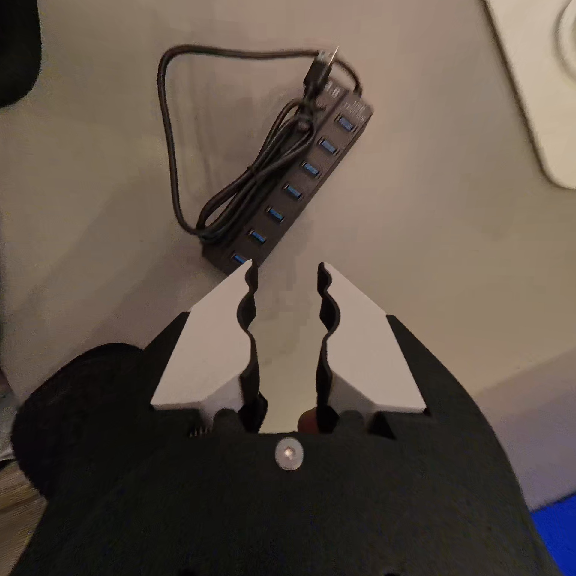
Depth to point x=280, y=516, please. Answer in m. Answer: 0.042 m.
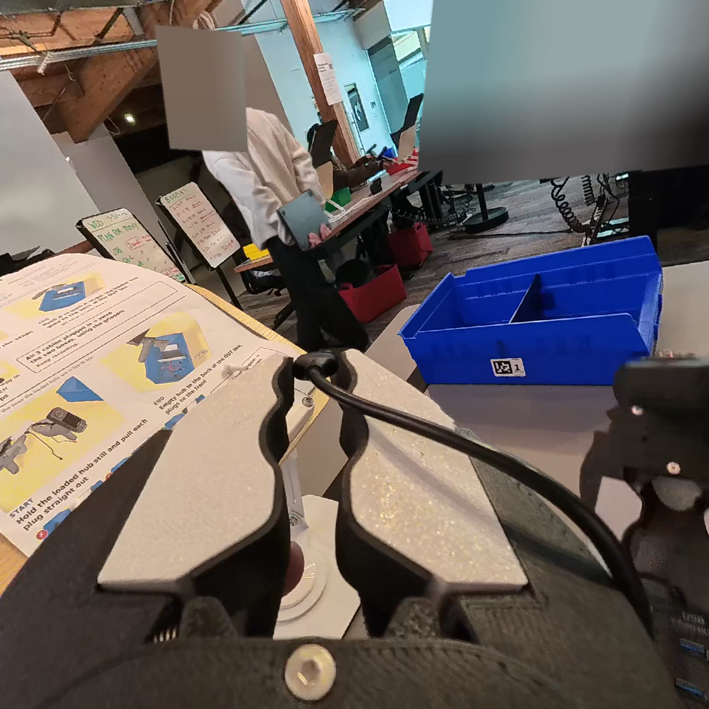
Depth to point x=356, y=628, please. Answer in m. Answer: 0.356 m.
